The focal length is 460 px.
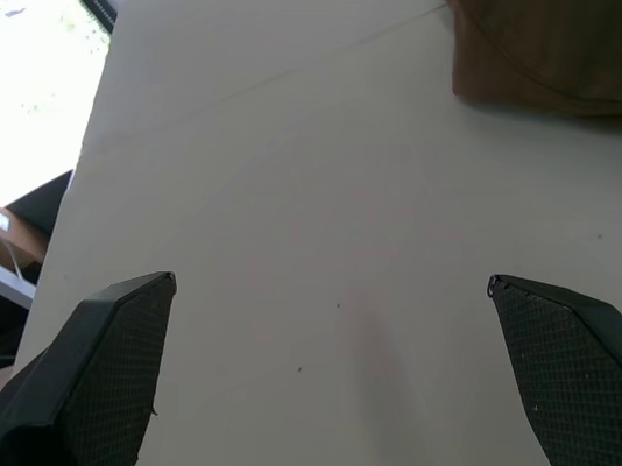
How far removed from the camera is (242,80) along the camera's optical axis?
35.8cm

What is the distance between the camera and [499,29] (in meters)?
0.206

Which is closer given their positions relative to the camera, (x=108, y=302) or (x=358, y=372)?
(x=108, y=302)

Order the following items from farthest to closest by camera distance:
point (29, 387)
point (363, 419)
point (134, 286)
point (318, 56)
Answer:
point (318, 56), point (363, 419), point (134, 286), point (29, 387)

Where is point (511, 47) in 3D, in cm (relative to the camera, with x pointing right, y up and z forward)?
(8.6, 8.0, 20.4)

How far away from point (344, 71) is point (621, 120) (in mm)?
163

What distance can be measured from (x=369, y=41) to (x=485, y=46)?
4.76 inches

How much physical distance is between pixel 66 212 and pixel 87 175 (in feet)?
0.126

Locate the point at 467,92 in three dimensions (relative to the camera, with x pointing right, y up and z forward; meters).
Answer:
(0.075, 0.068, 0.227)

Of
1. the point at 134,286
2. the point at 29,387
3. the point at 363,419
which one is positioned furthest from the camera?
the point at 363,419

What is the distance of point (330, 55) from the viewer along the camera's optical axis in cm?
32.8

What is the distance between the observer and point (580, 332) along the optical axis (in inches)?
2.89

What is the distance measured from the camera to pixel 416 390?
16.2 cm

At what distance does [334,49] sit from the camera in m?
0.330

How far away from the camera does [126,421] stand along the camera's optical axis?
0.071 meters

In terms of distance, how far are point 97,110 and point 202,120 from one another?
15.3 cm

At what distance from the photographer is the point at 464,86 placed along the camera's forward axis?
0.228 metres

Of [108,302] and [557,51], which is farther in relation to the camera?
[557,51]

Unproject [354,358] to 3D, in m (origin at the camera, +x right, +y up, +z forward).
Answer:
(0.018, -0.051, 0.185)

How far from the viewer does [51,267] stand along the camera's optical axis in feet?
1.066

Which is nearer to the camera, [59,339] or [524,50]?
[59,339]

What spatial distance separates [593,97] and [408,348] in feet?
0.405

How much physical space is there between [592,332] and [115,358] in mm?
73
